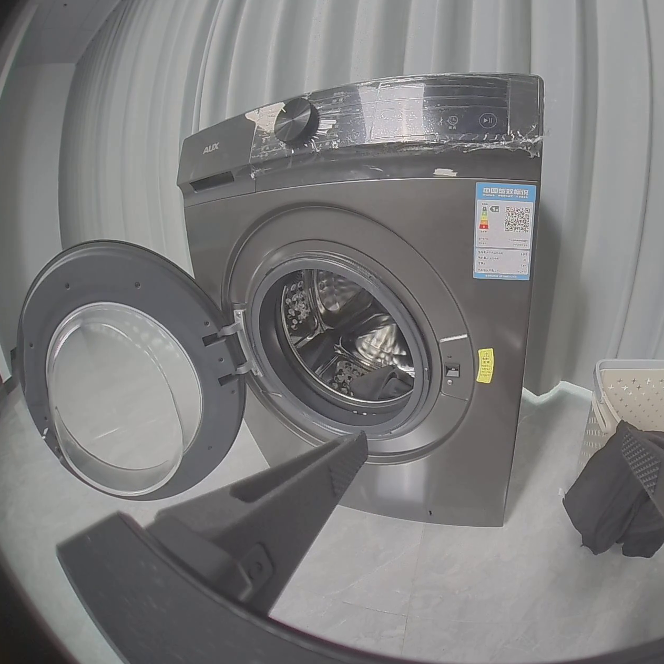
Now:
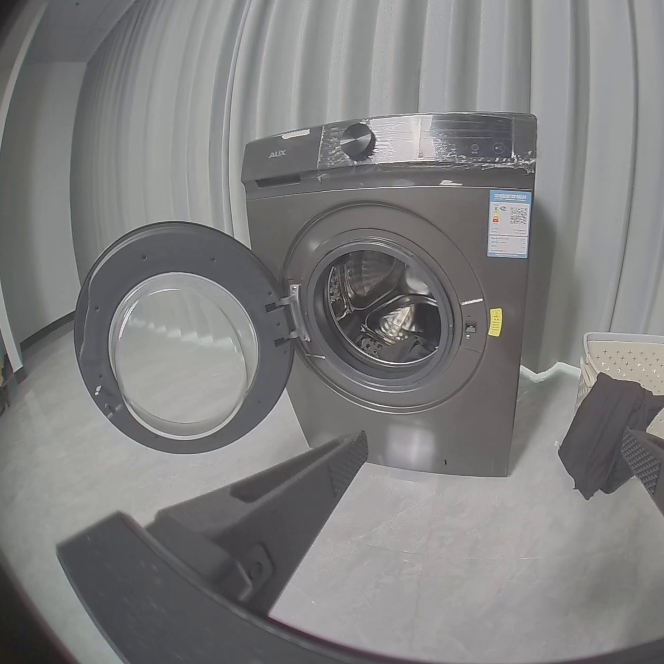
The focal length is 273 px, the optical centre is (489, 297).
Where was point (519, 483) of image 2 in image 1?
[517, 532]
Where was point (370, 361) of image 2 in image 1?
[337, 399]
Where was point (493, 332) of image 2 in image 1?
[482, 378]
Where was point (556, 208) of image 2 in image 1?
[561, 211]
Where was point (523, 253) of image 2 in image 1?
[524, 273]
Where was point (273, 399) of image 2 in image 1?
[225, 443]
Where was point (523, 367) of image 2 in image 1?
[524, 389]
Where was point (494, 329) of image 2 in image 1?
[484, 375]
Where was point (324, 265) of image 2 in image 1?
[266, 286]
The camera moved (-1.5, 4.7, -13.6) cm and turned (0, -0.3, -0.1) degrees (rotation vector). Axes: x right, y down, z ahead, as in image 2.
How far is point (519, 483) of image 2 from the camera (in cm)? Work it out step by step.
Same point in image 1: (517, 532)
Lens distortion: too large to triangulate
Depth ~ 65.1 cm
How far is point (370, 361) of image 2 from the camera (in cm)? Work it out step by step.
Same point in image 1: (337, 399)
Lens distortion: too large to triangulate
Depth ~ 62.3 cm
